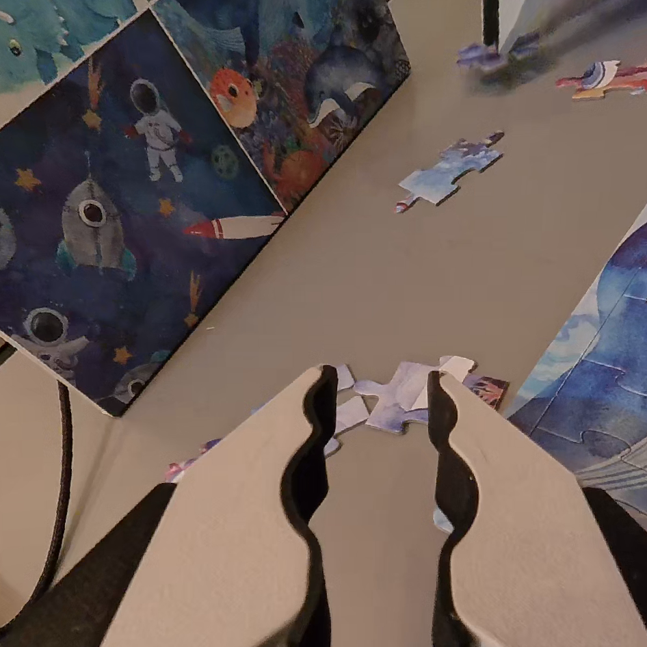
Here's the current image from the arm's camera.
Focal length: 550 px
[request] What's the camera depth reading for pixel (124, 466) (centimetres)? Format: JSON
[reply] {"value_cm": 25.5}
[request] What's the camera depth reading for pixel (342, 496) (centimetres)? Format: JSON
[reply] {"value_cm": 19.7}
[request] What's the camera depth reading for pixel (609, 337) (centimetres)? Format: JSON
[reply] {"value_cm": 19.9}
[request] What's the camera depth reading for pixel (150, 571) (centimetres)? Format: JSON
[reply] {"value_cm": 7.7}
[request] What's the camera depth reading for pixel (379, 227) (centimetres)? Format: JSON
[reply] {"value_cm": 30.6}
